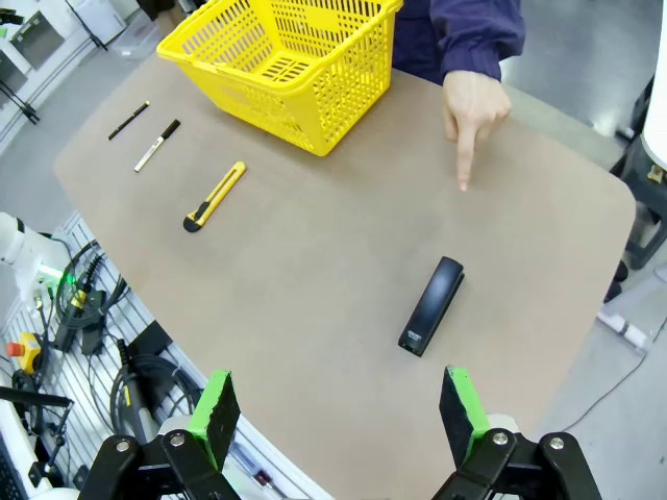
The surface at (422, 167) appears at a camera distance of 538 mm.
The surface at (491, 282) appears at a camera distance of 452 mm.
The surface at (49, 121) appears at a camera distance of 2719 mm.
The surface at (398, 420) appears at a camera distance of 416 mm.
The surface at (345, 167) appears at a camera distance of 567 mm.
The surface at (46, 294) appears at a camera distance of 761 mm.
